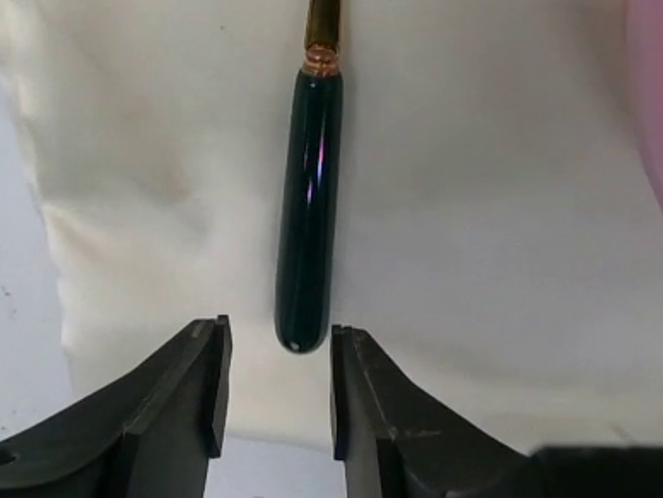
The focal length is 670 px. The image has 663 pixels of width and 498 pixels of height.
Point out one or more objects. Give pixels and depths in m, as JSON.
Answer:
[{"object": "placemat", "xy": [185, 72], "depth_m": 0.155}, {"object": "green-handled utensil", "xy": [306, 207], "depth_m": 0.167}]

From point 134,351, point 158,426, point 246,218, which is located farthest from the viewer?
point 134,351

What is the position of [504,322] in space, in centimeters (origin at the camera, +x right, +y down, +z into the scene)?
(4.7, 2.0, 18.4)

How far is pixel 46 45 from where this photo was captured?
155mm

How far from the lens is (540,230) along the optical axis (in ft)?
0.547

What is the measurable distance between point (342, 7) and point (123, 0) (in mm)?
48

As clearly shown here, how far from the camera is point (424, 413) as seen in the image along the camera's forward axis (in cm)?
9.3

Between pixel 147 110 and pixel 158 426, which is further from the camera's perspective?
pixel 147 110

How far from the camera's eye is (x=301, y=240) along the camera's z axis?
0.172 metres

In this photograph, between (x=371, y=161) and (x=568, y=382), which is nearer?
(x=371, y=161)

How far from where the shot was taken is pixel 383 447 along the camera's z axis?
0.080 meters

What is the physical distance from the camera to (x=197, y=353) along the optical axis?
12.5cm

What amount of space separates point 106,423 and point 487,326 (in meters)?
0.122

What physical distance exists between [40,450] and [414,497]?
0.048 m

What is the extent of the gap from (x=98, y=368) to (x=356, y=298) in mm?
92

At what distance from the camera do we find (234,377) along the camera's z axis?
208 millimetres

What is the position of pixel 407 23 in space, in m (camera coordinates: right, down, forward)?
(0.016, -0.047, 0.143)

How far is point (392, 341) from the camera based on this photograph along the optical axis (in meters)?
0.193
